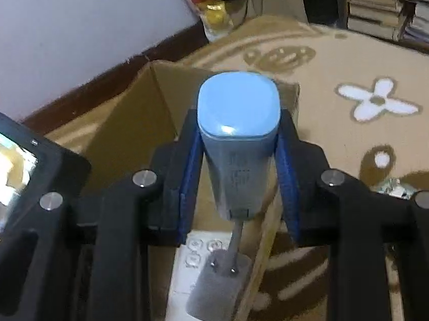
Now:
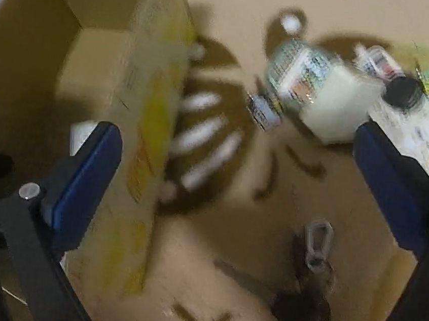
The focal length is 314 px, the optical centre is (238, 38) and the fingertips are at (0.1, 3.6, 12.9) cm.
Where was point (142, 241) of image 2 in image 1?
out of view
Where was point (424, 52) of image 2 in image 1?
out of view
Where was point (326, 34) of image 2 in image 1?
[412, 172]
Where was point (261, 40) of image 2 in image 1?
[356, 174]
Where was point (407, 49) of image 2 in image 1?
out of view
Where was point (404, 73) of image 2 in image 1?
out of view
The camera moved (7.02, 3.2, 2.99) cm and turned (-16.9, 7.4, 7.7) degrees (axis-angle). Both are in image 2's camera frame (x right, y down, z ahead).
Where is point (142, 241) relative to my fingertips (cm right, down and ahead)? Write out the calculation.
Same point in image 1: out of view, so can't triangulate
Estimated depth ≈ 17.8 cm
Right of the camera ≈ -6.7 cm
Down from the camera ≈ 14.2 cm
Offset = (right, down, depth) - fingertips = (-6.7, 14.2, 17.8) - (0.1, 3.6, 12.9) = (-6.8, 10.6, 4.9) cm
Would the fingertips close on that exact spot? no
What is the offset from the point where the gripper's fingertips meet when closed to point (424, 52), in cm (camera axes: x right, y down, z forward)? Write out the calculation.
Same point in image 1: out of view, so can't triangulate
Estimated depth ≈ 23.0 cm
Right of the camera ≈ 15.6 cm
Down from the camera ≈ 1.2 cm
Offset = (right, down, depth) - fingertips = (15.6, 1.2, 23.0) - (0.1, 3.6, 12.9) = (15.5, -2.4, 10.1) cm
Would the fingertips close on that exact spot? no
